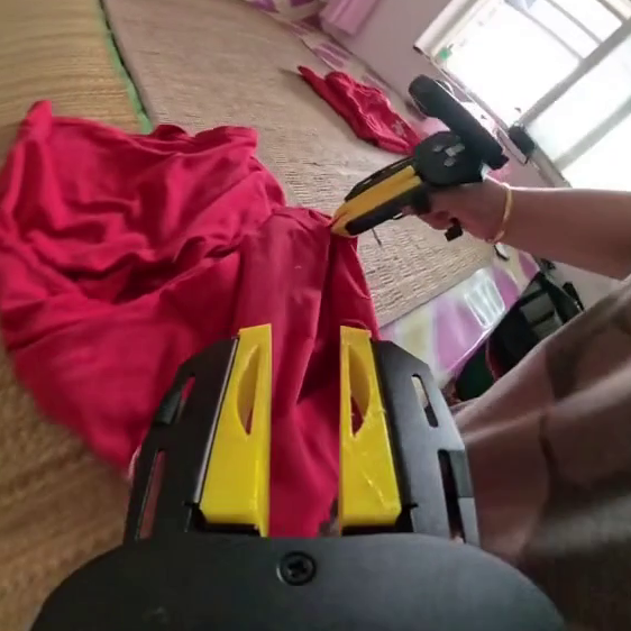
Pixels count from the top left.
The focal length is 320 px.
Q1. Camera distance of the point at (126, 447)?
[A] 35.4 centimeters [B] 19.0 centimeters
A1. B

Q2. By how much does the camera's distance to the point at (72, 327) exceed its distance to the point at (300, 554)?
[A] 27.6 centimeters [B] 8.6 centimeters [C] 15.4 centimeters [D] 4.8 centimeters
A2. C

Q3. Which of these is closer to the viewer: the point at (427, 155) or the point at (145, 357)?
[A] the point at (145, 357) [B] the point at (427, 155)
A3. A

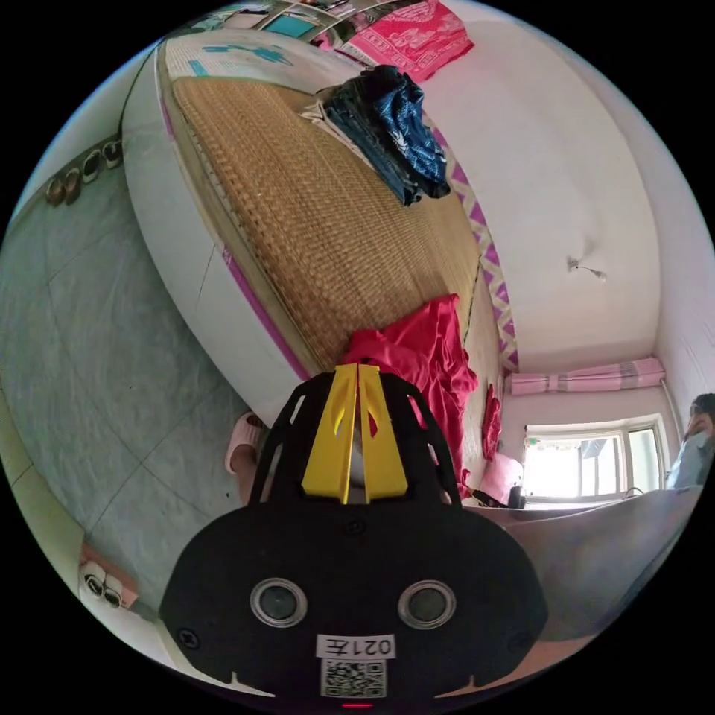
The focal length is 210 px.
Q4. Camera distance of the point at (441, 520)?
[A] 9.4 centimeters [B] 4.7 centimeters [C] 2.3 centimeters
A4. B

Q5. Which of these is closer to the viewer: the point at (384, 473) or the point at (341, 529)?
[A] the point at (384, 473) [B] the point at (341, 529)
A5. B

